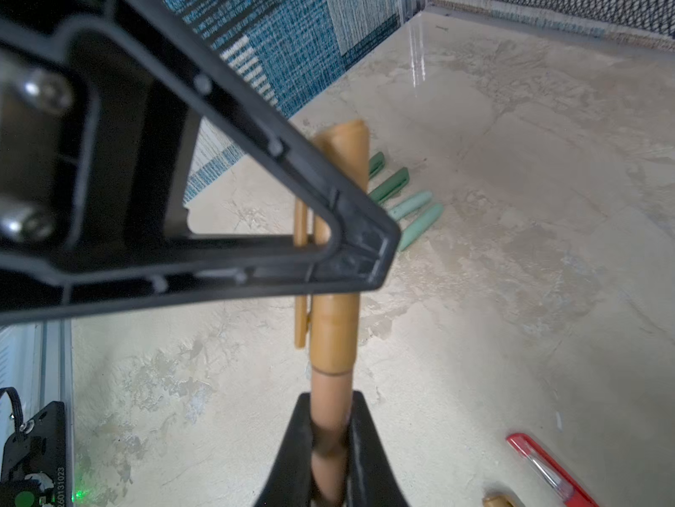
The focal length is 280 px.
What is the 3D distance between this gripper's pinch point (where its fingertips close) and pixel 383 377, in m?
0.155

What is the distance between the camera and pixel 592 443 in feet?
0.599

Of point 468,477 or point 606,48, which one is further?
point 606,48

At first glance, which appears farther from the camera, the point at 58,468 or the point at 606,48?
the point at 606,48

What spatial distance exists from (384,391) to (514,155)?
250 mm

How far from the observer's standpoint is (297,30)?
44.8 cm

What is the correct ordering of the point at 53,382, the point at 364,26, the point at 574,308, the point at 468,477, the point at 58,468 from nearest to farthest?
the point at 468,477
the point at 574,308
the point at 58,468
the point at 53,382
the point at 364,26

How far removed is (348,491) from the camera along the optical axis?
7.9 cm

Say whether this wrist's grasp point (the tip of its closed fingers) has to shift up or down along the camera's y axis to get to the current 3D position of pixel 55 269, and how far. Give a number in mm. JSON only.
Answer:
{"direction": "up", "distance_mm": 47}

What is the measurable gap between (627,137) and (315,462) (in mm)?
363

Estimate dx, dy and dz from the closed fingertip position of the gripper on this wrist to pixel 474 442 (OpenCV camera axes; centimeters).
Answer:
(9.7, 7.2, 10.5)

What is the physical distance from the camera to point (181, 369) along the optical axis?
30.0 centimetres

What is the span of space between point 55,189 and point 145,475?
319mm

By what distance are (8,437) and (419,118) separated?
606 mm

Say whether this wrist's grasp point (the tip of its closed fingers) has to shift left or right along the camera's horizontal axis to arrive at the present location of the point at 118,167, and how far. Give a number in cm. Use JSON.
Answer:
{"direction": "left", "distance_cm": 4.0}

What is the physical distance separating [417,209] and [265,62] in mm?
348

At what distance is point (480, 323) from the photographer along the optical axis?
0.764 ft

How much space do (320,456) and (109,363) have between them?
0.382m

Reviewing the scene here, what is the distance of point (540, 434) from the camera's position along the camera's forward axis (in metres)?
0.192

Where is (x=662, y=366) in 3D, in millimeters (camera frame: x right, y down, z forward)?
(208, 68, 189)

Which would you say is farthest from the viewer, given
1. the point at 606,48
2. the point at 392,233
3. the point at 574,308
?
the point at 606,48

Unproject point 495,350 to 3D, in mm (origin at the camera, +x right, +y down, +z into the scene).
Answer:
(119, 69, 221)

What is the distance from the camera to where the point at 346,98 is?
0.428 m

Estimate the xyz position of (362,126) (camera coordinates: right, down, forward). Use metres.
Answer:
(0.005, -0.027, 0.064)

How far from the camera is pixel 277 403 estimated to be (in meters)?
0.253

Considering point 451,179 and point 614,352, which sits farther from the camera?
point 451,179

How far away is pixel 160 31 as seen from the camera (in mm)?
43
